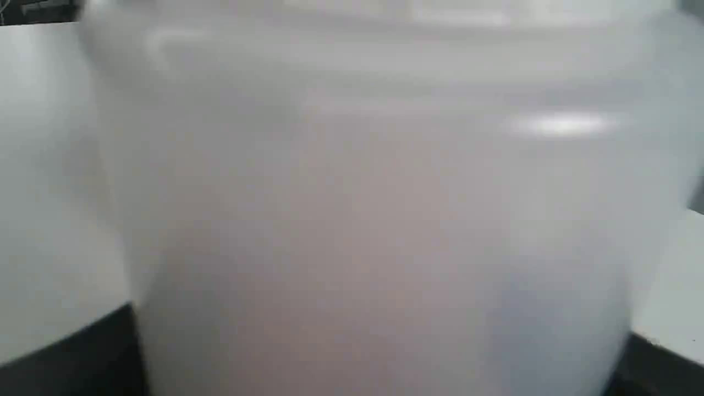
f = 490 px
Tell me the distance between the surface at [38, 334] and the surface at [86, 287].
A: 0.2 in
B: 1.1 in
C: 0.6 in
D: 0.3 in

B: 1.1 in

Depth to the surface at [17, 66], please.
A: 9.2 in
B: 17.7 in

B: 17.7 in

If I drew a straight line from the surface at [93, 199] to the surface at [17, 66], how long would it be?
A: 41.8 in
B: 10.3 in
C: 20.8 in

B: 10.3 in

